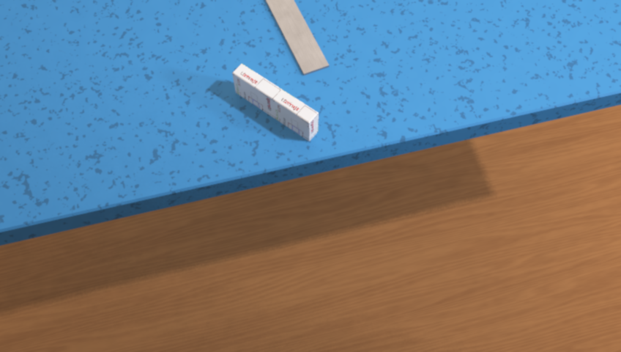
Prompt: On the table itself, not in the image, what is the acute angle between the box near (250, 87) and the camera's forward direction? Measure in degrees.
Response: 52

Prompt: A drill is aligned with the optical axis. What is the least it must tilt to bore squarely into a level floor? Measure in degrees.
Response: 28

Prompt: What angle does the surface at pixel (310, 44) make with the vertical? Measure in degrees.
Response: 90

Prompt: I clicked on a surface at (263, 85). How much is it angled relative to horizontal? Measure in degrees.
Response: 0

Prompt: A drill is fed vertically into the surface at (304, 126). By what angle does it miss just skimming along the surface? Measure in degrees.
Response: 0

